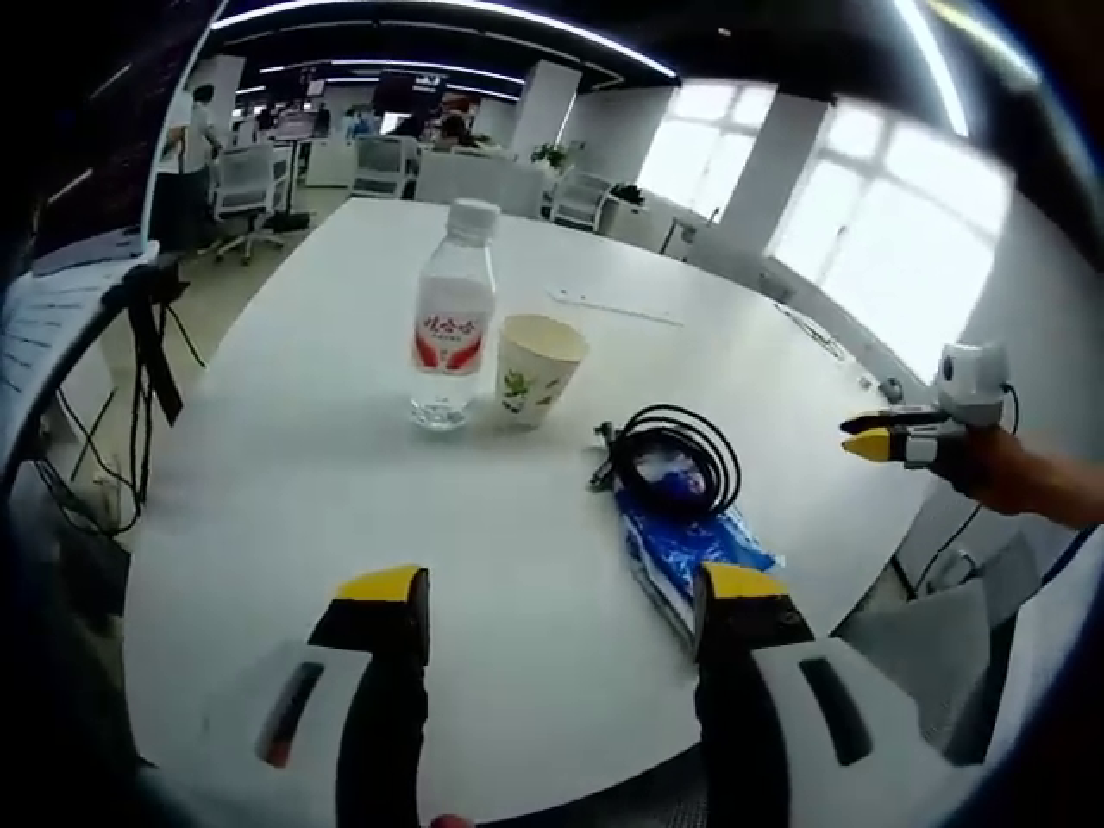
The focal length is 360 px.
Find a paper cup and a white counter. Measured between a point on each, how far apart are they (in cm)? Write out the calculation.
Paper cup: at (537, 370), depth ≈ 27.5 cm
White counter: at (345, 466), depth ≈ 22.7 cm
Gap in the image plane ≈ 15.4 cm
Depth gap = 27.5 - 22.7 = 4.8 cm
Distance = √(gap in the image plane² + depth gap²) = √(15.4² + 4.8²) = 16.1 cm
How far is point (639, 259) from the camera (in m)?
1.021
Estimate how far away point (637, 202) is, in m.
3.185
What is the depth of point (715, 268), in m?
1.718
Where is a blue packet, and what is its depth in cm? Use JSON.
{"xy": [685, 556], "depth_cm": 24.2}
